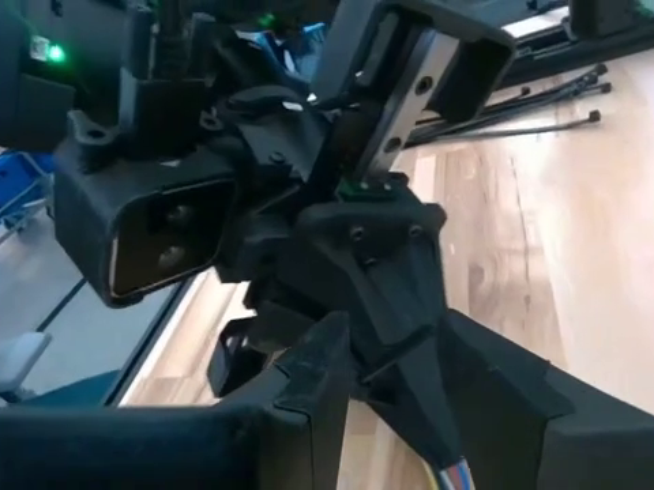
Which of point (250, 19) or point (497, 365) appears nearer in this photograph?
point (497, 365)

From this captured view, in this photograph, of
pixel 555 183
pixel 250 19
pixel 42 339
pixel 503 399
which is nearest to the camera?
pixel 503 399

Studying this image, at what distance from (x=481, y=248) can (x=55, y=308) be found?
2.428m

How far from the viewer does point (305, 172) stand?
0.497ft

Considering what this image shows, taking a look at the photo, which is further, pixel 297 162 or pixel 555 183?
pixel 555 183

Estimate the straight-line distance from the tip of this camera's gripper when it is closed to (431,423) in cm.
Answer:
3.8

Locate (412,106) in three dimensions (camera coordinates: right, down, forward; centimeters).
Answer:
(2.6, -4.1, 13.1)

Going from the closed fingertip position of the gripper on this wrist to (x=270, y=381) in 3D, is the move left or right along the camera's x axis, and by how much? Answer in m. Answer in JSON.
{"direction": "left", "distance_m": 0.025}

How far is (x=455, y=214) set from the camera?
30.6 cm

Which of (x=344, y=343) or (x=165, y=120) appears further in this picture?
(x=165, y=120)

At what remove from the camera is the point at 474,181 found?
32.5cm

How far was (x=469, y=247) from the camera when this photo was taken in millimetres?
275

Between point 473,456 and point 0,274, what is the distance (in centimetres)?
347.9

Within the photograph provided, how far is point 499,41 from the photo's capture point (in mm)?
128

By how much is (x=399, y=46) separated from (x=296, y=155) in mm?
51

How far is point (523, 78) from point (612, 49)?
7.6 cm

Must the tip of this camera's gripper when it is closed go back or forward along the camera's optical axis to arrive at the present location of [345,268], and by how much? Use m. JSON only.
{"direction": "forward", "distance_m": 0.028}

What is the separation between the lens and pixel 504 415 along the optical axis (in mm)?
69

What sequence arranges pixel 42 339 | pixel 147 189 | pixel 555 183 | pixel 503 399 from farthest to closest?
pixel 42 339 > pixel 555 183 > pixel 147 189 > pixel 503 399

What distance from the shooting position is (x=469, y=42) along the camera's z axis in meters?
0.134

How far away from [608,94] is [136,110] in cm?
35.9

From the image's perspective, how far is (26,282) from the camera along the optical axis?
259.6 centimetres

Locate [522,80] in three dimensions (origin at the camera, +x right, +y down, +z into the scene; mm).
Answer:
(184, -155, 405)

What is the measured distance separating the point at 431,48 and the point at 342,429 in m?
0.100

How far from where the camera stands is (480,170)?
1.091 feet

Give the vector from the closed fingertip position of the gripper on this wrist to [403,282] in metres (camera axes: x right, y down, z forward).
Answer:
(0.009, -0.007, 0.040)

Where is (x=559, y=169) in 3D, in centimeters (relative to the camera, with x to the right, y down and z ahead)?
(16.1, -5.2, 29.6)
